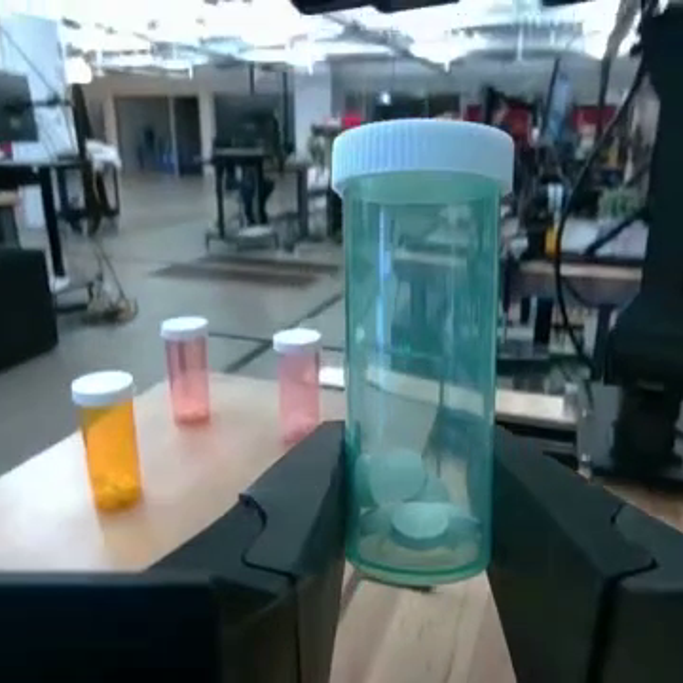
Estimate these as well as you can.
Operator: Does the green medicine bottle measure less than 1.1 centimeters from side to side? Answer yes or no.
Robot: no
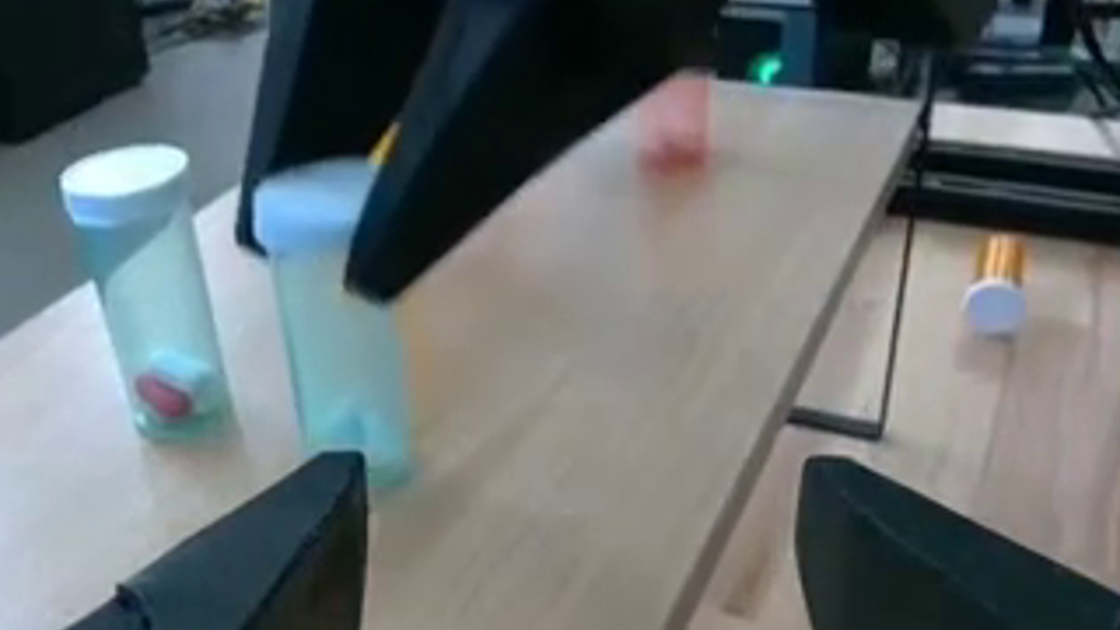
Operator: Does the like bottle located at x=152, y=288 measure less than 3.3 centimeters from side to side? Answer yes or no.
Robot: yes
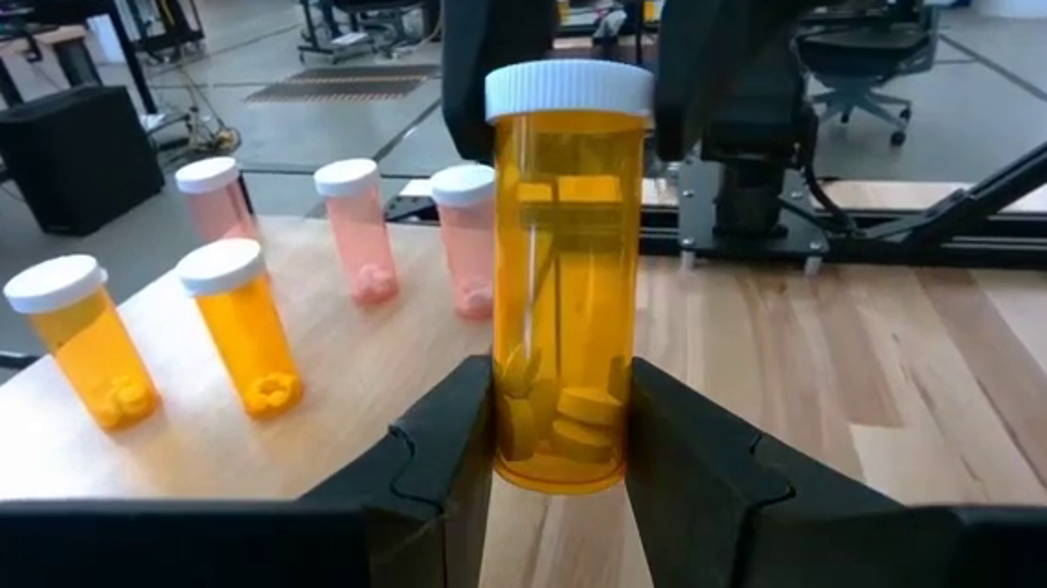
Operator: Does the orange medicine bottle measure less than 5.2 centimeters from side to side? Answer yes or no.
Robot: yes
